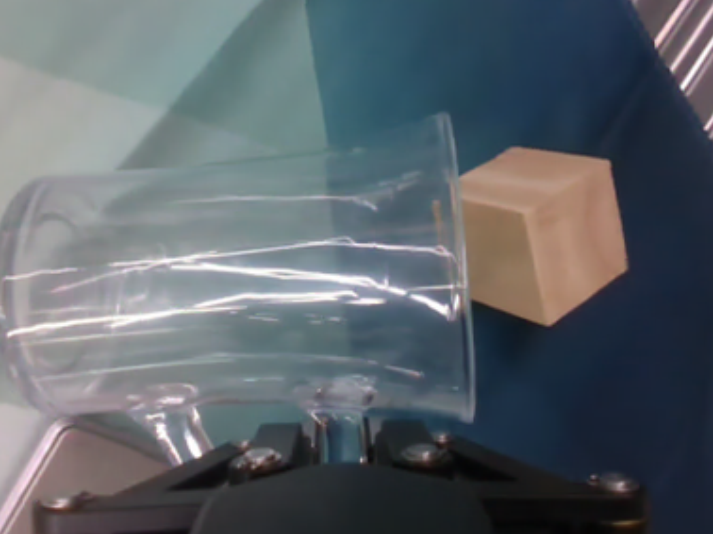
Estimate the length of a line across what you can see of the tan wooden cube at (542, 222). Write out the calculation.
Real size ≈ 8.7 cm
Endpoints: (536, 149), (552, 322)
Apparent size = sqrt((552 - 536)^2 + (322 - 149)^2) = 174 px
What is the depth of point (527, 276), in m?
0.384
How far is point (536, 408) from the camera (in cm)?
48.7
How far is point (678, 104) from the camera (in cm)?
52.3
